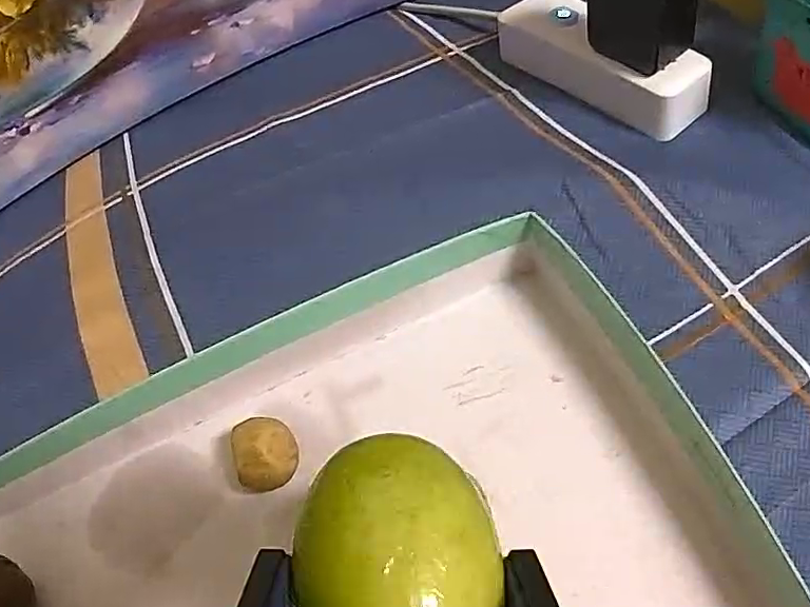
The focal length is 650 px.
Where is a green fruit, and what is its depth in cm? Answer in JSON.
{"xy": [396, 545], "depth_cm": 10.0}
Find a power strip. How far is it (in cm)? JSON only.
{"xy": [542, 32], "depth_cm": 28.9}
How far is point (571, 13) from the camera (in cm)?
28.8
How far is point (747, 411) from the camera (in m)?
0.201
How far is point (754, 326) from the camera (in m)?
0.216
